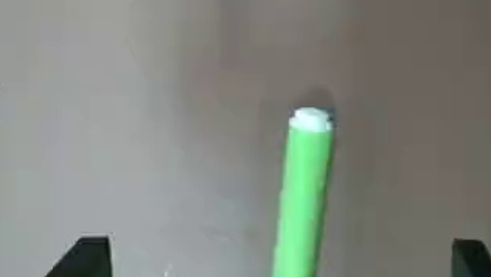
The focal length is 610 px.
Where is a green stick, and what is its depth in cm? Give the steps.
Location: (299, 246)
Opposite edges: (274, 261), (317, 266)
Apparent span = sqrt((317 - 274)^2 + (266 - 261)^2) = 43 px
Real span: about 1.5 cm
Depth = focal length * real span / apparent span = 610 * 1.5 / 43 = 21.3 cm
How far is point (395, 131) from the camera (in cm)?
19.3
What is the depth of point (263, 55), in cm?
19.0
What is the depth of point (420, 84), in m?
0.190
